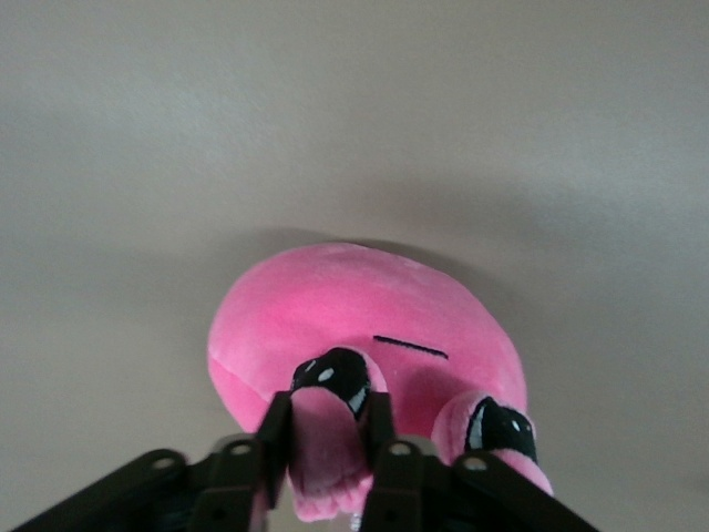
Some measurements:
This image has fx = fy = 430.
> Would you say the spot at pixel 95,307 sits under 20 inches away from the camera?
yes
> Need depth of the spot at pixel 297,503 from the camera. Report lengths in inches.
5.4
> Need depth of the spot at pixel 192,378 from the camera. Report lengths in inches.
12.9
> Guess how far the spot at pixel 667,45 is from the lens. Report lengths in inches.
10.7
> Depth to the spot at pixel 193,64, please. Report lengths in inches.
10.7
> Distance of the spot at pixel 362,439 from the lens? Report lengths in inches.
5.7
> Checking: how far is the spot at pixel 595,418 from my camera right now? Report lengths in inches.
13.4
